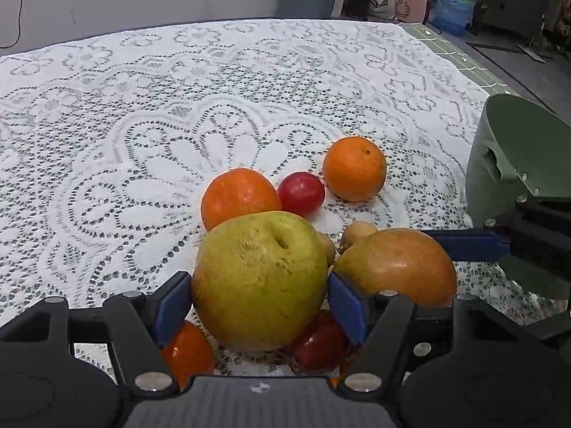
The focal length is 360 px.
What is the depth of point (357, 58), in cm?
43.5
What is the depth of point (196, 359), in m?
0.13
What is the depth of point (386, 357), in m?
0.07
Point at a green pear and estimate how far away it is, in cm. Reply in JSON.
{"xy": [258, 282], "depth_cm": 12.5}
